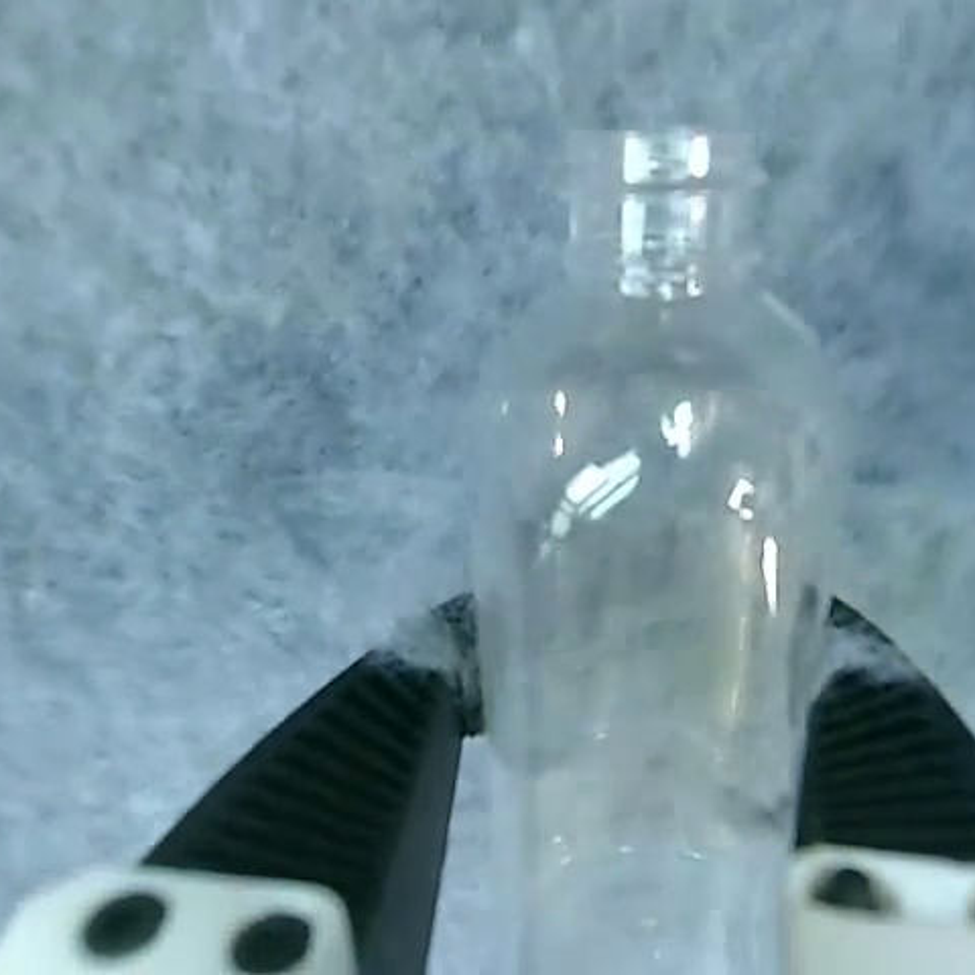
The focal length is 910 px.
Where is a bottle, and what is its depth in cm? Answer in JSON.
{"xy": [659, 411], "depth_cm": 11.3}
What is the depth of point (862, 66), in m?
0.09
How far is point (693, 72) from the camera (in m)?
0.09
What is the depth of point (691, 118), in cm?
9.7
